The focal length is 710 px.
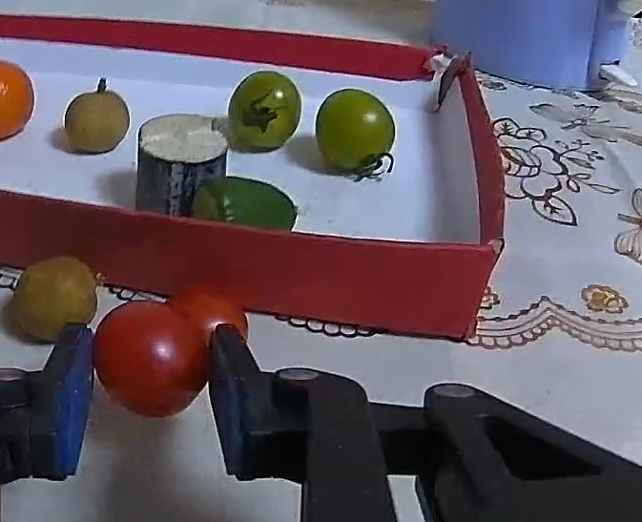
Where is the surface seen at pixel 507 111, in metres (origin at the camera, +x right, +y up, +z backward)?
(0.112, 0.083, -0.404)

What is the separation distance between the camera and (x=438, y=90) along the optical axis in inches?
14.64

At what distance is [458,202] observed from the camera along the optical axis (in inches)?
11.32

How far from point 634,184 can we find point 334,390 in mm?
290

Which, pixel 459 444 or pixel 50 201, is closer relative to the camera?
pixel 459 444

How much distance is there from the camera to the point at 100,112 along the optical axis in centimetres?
29.4

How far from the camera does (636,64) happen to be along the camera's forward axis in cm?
53.0

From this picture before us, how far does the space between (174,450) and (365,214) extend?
0.459 ft

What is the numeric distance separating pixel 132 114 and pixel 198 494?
0.223 meters

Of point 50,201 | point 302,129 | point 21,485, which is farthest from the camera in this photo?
point 302,129

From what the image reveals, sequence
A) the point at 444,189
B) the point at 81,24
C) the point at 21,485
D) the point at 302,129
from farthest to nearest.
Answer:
the point at 81,24, the point at 302,129, the point at 444,189, the point at 21,485

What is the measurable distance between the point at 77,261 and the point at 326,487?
0.170 meters

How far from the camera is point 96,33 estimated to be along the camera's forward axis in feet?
1.212

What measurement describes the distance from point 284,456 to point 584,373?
0.500ft

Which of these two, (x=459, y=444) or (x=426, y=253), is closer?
(x=459, y=444)

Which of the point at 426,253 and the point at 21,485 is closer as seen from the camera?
the point at 21,485

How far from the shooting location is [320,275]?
0.708ft

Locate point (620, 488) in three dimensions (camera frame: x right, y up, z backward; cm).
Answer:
(3.4, -2.5, -7.1)

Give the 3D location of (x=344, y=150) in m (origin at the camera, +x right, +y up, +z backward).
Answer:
(0.011, 0.046, -0.301)

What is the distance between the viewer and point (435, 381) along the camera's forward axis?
0.213 meters

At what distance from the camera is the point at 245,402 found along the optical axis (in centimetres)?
10.5

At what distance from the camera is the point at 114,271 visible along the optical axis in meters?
0.222

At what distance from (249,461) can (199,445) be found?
86 millimetres
